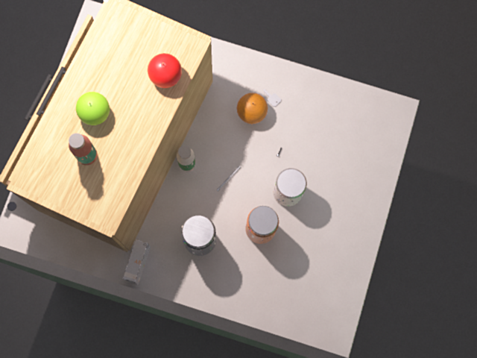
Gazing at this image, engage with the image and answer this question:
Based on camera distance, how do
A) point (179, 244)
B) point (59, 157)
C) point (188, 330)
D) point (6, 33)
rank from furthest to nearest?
point (6, 33)
point (188, 330)
point (179, 244)
point (59, 157)

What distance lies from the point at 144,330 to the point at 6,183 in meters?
1.039

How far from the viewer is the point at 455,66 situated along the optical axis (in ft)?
9.392

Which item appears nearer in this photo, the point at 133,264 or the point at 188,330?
the point at 133,264

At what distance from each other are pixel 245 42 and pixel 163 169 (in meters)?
1.197

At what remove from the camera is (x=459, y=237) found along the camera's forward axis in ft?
8.936

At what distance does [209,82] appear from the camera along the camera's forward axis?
6.173ft

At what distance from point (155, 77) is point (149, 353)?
4.342 ft

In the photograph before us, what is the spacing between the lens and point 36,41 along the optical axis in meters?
2.849

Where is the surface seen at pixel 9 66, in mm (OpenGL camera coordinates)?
(-862, 422, -2826)

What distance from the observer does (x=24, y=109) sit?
279.2 cm

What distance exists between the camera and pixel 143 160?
1605 millimetres

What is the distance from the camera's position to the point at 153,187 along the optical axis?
5.800 ft

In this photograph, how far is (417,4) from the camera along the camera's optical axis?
9.561ft

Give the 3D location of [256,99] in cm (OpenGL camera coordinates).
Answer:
(4.5, 19.6, -185.1)

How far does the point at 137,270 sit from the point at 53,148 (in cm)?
35.4

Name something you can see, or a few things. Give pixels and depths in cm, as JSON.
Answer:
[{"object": "jar", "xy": [261, 224], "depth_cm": 171.6}, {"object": "bottle", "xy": [82, 149], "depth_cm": 150.5}]

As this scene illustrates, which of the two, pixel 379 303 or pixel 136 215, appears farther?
pixel 379 303
